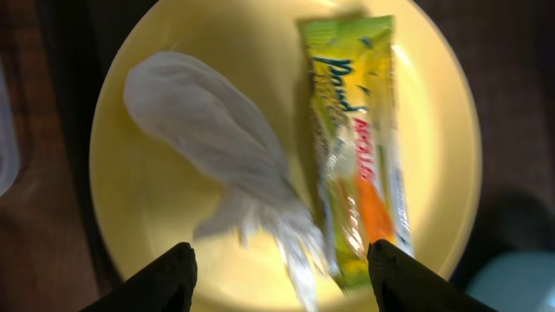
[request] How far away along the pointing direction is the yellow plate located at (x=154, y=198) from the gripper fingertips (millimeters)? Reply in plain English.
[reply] Measured along the approach axis, the fingertips are short of the yellow plate located at (x=154, y=198) by 29 millimeters.
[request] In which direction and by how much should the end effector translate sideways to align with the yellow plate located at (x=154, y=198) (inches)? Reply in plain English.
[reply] Taken left-right from the claw, the yellow plate located at (x=154, y=198) is located 2.1 inches left.
